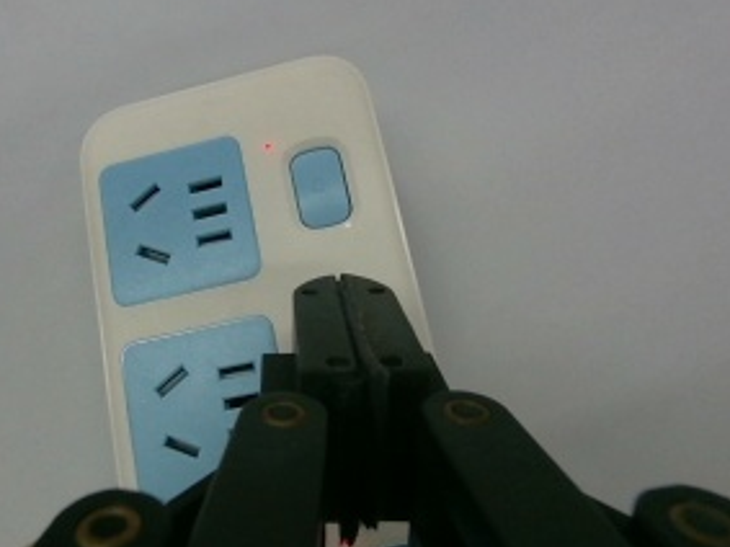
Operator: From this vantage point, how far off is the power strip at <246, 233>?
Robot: 12.4 centimeters
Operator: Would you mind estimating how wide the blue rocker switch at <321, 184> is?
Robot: 1.2 centimeters
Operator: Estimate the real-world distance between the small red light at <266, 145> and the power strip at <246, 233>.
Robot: 2.1 centimeters
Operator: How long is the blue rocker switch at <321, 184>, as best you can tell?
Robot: 1.9 centimeters
